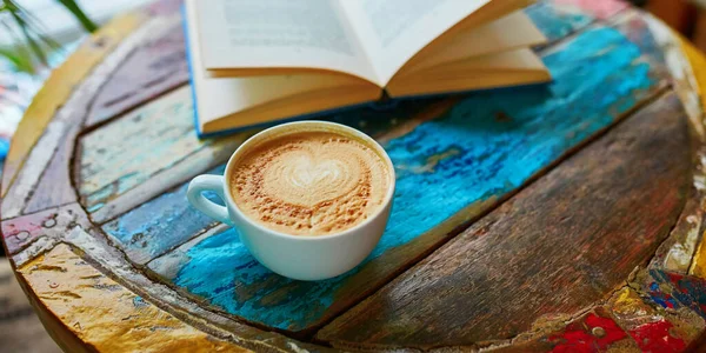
How far is the coffee cup rim at x=304, y=130 away from the white ceramic cup at x=297, y=246?
[A] 0.18 m
[B] 0.09 m
[C] 0.33 m
B
Find the depth of the coffee cup rim at x=304, y=130.
[A] 0.07 m
[B] 0.14 m
[C] 0.52 m
[D] 0.27 m
C
Please tell me the depth of the cup handle at x=206, y=202 as seen from the camera.
[A] 0.33 m
[B] 0.49 m
[C] 0.23 m
B
which one closer to camera, the white ceramic cup at x=297, y=246 or point x=639, y=166?
[A] the white ceramic cup at x=297, y=246
[B] point x=639, y=166
A
Along the viewing direction, how far away is point x=151, y=145?
[A] 0.12 m
[B] 0.59 m
[C] 0.27 m
[D] 1.29 m
B
Of the two, point x=417, y=88 and point x=701, y=282, which one is farther back?
[A] point x=417, y=88
[B] point x=701, y=282
A
Roughly how far is the cup handle at x=206, y=202 from point x=151, y=145 in the actual scene?
[A] 0.13 m
[B] 0.06 m
A
